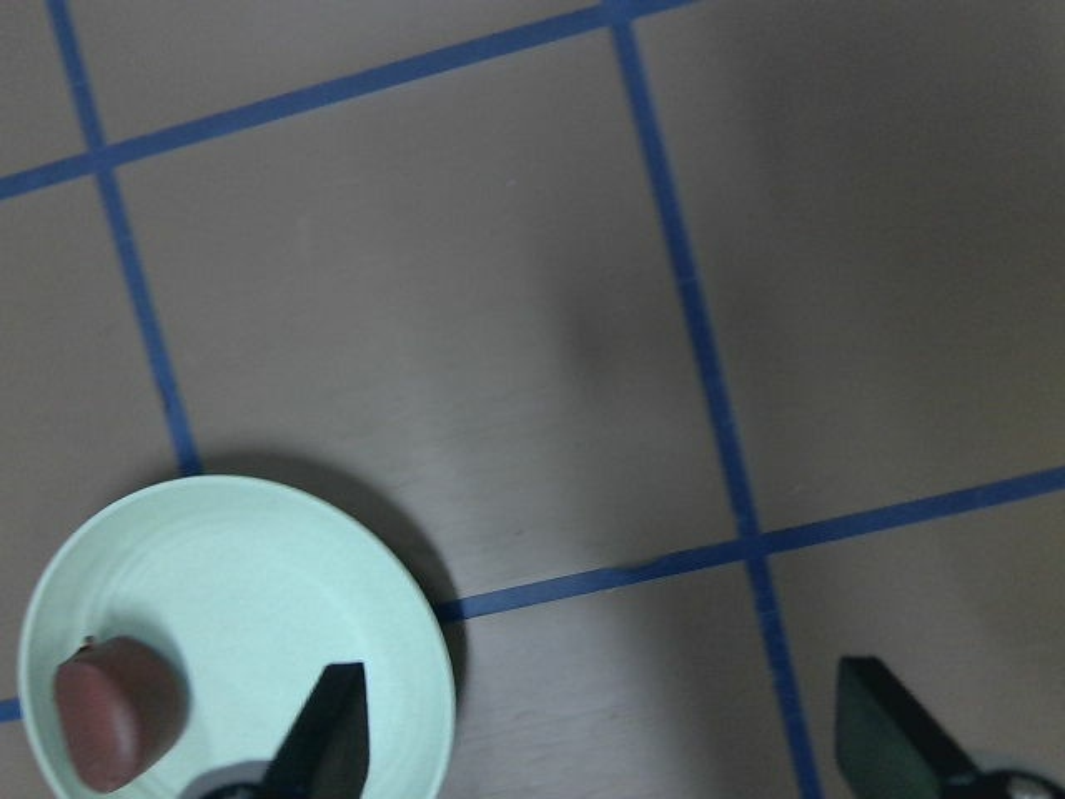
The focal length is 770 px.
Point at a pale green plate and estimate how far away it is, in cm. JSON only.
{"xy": [242, 575], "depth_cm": 36.0}
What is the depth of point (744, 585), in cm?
34.6
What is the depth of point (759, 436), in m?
0.340
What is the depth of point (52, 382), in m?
0.363
